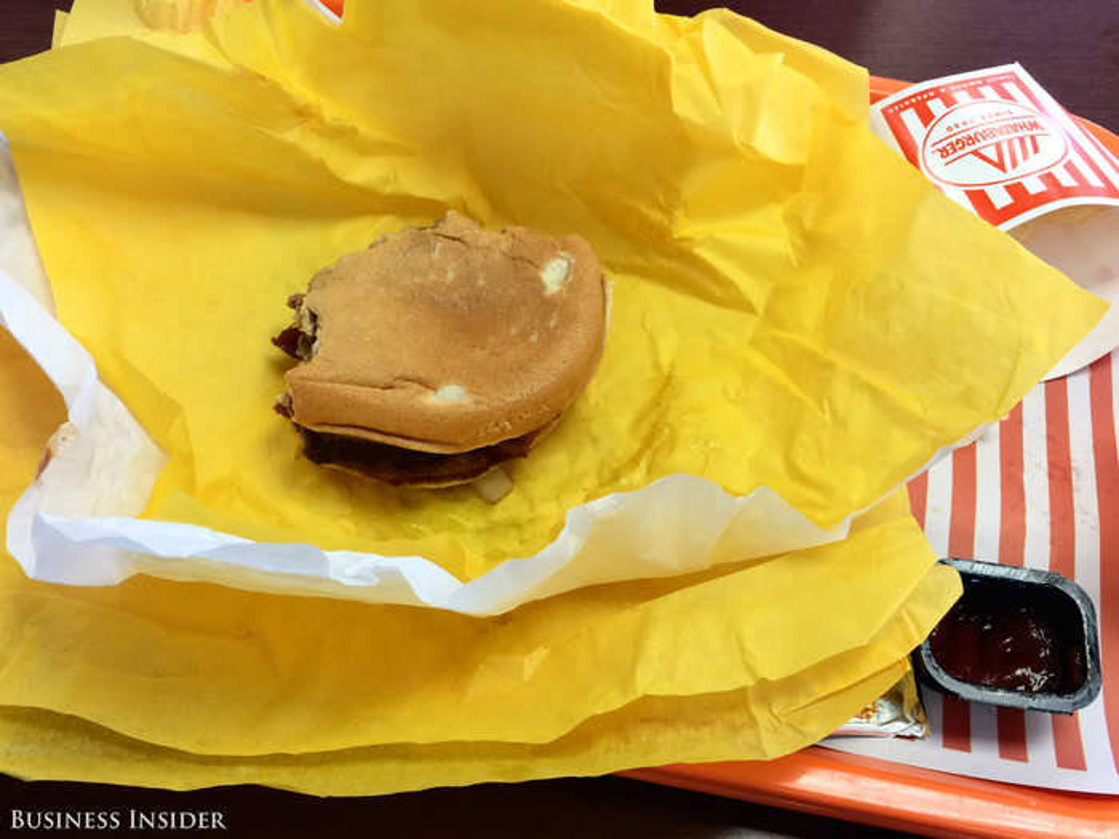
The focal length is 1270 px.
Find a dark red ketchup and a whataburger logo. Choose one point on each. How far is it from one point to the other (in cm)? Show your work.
Dark red ketchup: at (1012, 638), depth ≈ 40.7 cm
Whataburger logo: at (990, 144), depth ≈ 44.6 cm
Offset in the image plane ≈ 16.6 cm
Depth offset = 44.6 − 40.7 = 3.9 cm
Distance = √(offset in the image plane² + depth offset²) = √(16.6² + 3.9²) = 17.1 cm
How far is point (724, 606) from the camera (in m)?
0.365
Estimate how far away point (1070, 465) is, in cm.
44.7
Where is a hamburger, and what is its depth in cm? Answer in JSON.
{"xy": [442, 350], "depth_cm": 42.7}
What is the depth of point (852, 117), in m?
0.419
